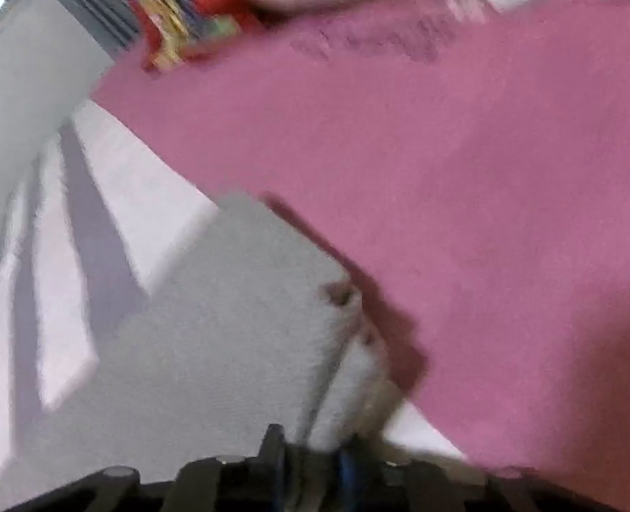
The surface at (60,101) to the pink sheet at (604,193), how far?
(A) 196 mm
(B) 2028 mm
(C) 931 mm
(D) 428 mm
B

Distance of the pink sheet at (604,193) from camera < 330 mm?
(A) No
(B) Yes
B

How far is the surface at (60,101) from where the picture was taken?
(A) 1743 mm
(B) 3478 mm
A

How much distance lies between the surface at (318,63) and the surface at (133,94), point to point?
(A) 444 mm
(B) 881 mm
A

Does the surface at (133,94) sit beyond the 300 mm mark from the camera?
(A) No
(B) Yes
B

